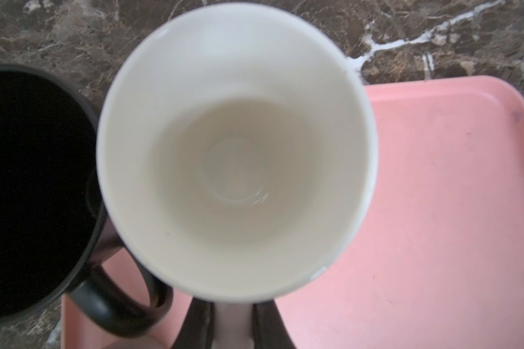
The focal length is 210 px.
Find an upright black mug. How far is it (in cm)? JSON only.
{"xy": [6, 194], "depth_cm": 11.2}
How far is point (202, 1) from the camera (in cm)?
20.1
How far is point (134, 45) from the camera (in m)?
0.20
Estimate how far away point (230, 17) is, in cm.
6.6
